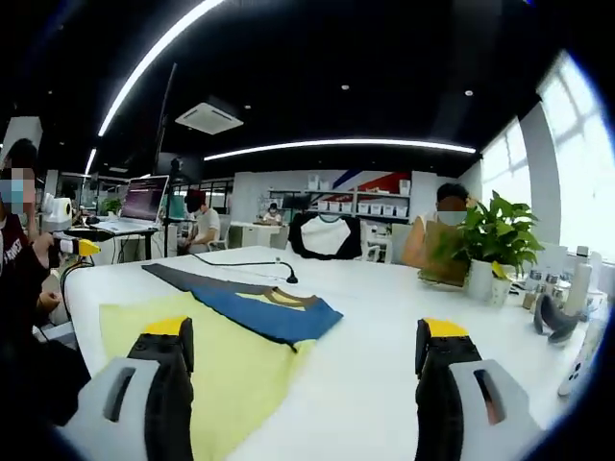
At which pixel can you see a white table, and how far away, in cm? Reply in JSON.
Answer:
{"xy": [385, 326], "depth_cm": 36.1}

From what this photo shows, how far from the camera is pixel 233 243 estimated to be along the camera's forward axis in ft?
12.530

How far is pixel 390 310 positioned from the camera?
440mm

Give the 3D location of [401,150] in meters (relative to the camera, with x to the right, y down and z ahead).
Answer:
(2.302, -1.912, 4.228)

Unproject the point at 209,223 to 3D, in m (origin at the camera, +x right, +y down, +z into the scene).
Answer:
(-1.171, -0.079, 2.301)

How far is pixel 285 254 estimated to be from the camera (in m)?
1.156

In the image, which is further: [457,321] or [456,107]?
[456,107]

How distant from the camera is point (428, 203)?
14.345 feet

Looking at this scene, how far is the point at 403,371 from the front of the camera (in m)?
0.214

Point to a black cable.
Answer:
(240, 264)

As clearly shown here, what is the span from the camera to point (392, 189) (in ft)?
15.808

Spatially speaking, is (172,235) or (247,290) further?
(172,235)

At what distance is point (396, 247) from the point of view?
1543 millimetres

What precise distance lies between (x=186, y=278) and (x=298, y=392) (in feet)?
1.597

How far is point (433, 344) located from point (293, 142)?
4.372m

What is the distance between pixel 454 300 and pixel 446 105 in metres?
2.873

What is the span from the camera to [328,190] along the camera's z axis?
5.427m

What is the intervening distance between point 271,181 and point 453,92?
5158 mm

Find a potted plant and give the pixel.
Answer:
[495,250]

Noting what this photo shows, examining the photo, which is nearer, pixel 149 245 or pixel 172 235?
pixel 149 245
